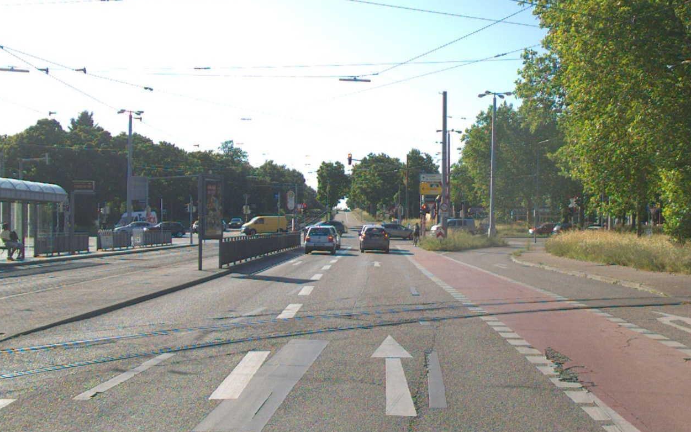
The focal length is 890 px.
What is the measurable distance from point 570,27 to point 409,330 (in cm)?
2055

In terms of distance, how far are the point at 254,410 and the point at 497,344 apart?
15.2 feet

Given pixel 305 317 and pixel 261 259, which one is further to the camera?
pixel 261 259

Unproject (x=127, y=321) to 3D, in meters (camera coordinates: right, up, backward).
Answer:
(-3.28, -1.53, -13.68)

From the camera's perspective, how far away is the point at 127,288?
19.9m

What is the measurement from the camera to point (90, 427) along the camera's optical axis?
676cm

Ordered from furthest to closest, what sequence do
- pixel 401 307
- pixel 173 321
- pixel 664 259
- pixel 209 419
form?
pixel 664 259 > pixel 401 307 > pixel 173 321 > pixel 209 419

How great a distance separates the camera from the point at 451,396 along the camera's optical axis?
7.89 m

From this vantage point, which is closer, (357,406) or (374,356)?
(357,406)

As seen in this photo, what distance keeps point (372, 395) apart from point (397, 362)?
1949mm

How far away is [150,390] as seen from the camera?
8.26m

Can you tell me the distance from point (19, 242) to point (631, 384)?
102ft

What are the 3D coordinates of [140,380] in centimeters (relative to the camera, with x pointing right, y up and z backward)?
(-197, -150, -866)

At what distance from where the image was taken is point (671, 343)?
1132 centimetres

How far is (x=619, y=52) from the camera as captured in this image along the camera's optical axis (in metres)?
29.8

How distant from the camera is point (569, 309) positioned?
15901mm

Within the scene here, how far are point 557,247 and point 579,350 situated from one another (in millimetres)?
33920

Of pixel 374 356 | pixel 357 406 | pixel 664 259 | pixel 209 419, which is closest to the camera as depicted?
pixel 209 419

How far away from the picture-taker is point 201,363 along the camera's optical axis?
9.61 meters

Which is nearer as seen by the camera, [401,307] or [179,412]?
[179,412]

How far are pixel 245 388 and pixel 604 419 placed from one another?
320 cm

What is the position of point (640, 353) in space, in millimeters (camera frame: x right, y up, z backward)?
(3509, -1566, -10453)

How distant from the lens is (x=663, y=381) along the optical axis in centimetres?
865
